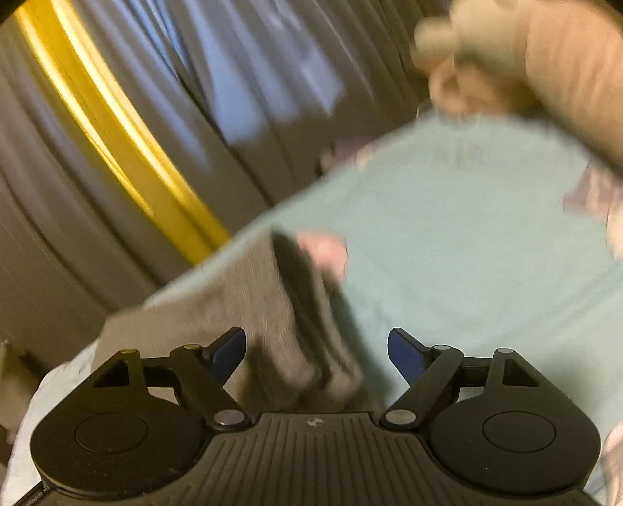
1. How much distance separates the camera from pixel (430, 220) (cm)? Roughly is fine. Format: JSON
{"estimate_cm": 29}
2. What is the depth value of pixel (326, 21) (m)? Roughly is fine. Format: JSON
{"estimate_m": 0.86}
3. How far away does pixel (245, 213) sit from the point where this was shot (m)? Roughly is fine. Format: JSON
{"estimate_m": 1.12}
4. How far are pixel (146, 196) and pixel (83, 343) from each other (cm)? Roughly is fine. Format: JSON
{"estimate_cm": 86}
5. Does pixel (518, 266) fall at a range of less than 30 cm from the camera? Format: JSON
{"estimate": true}
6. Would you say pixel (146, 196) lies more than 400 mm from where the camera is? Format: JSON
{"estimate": true}
